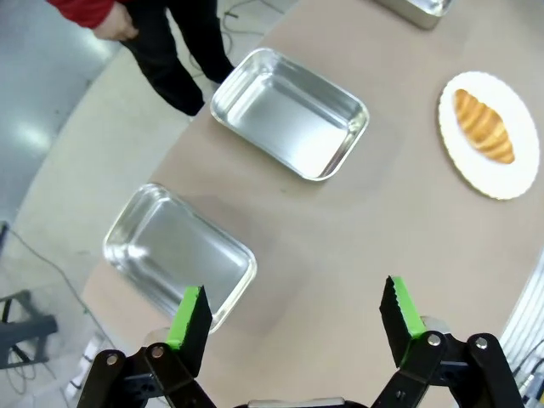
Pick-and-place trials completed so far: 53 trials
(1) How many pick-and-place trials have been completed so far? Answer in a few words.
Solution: 53 trials
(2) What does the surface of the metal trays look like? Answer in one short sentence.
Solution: The metal trays have a smooth, shiny, silver surface.
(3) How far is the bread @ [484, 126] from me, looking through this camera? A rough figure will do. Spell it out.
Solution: Fifteen inches
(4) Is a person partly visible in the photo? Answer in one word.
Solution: Yes
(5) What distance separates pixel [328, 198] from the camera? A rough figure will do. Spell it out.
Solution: Sixteen inches
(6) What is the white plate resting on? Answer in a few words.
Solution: The tan table
